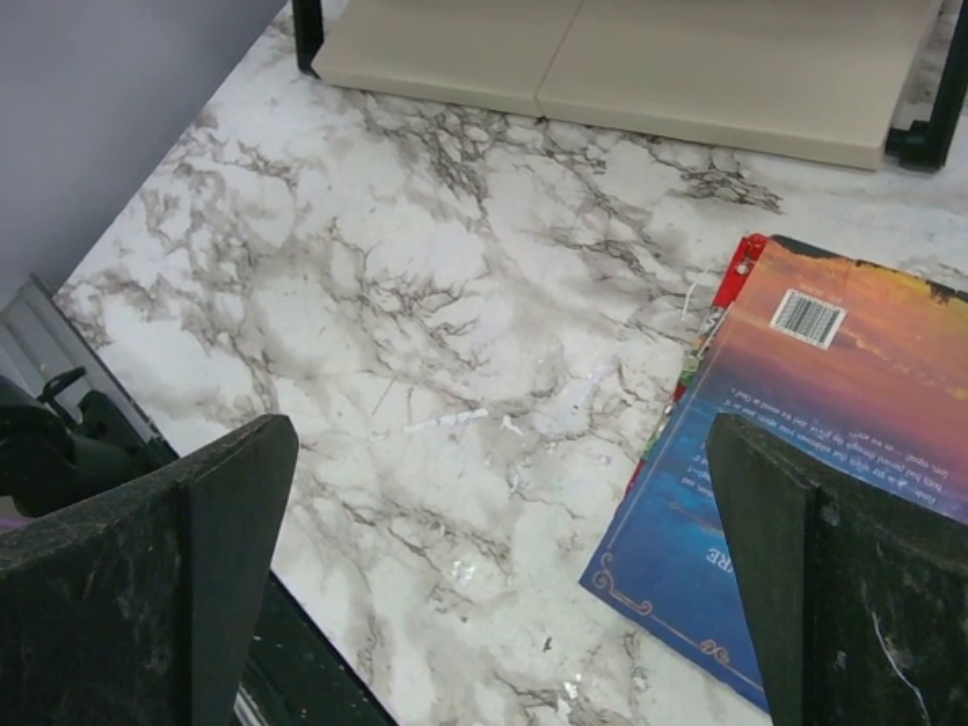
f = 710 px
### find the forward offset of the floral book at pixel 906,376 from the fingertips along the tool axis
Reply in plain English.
The floral book at pixel 906,376 is 0.111 m ahead.

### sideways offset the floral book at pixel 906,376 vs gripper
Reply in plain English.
Looks like 0.182 m to the right.

